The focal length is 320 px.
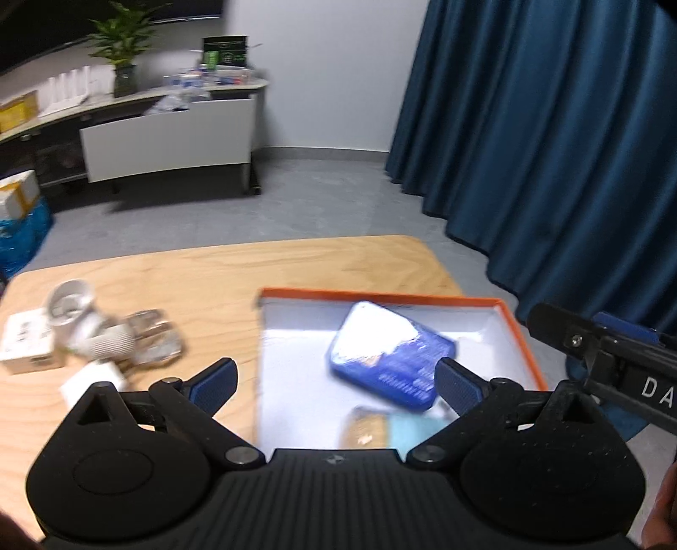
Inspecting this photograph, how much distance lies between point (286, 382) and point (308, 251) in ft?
0.536

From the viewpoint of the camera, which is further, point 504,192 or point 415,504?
point 504,192

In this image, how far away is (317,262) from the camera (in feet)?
1.099

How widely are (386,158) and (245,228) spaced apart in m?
0.956

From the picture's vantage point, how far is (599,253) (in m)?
0.624

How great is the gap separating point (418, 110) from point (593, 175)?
0.818 meters

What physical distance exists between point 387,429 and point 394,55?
1538mm

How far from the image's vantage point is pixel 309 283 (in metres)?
0.313

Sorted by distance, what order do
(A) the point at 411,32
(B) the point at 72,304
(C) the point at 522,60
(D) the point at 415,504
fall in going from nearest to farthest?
(D) the point at 415,504
(B) the point at 72,304
(C) the point at 522,60
(A) the point at 411,32

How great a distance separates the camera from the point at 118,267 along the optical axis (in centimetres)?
28.2

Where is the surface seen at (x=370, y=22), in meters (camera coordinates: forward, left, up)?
(0.996, -0.142, 1.179)

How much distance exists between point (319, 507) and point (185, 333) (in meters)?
0.234

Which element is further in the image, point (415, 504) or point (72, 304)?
point (72, 304)

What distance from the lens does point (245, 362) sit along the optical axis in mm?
235

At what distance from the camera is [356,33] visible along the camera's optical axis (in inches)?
40.58

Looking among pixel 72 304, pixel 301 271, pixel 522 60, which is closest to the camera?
pixel 72 304

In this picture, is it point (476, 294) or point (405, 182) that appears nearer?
point (476, 294)

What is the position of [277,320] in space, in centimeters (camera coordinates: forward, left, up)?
(25.4, 4.9, -2.2)

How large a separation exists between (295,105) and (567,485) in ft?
4.932

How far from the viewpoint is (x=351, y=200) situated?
123.3 cm

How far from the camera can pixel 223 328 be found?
254mm

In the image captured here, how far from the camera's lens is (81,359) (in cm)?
20.0

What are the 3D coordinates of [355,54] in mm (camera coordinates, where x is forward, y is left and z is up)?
(1108, -76, 1056)
